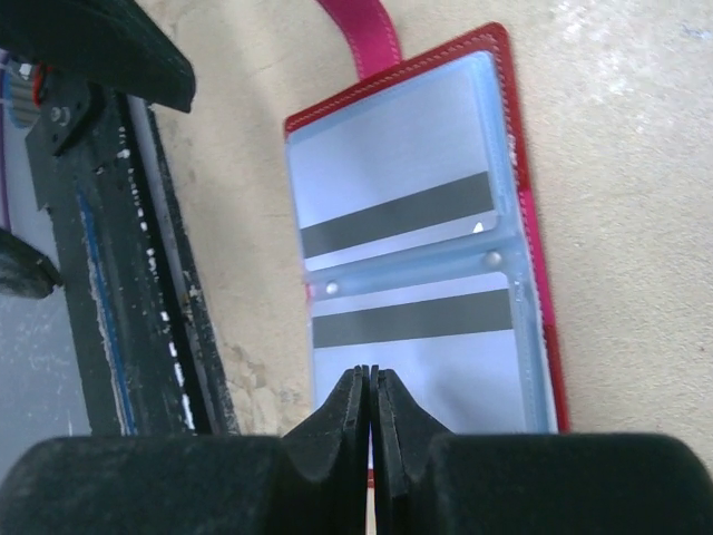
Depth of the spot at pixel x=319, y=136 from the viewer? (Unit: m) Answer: 0.198 metres, roughly.
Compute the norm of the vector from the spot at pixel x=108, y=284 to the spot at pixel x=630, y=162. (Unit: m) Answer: Straight line: 0.306 metres.
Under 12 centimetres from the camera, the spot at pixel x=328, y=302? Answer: nope
